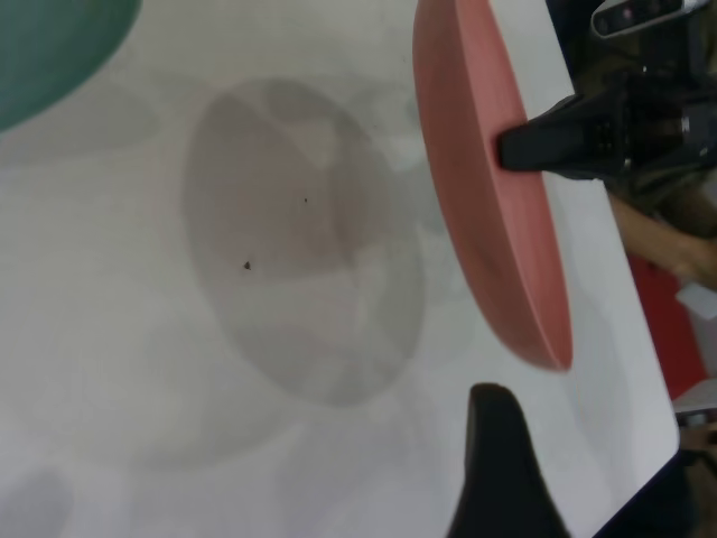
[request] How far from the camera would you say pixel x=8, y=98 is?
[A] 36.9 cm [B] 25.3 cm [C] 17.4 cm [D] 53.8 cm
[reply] B
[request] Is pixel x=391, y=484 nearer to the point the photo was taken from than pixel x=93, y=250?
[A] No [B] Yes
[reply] A
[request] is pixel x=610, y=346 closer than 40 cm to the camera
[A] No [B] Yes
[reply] A
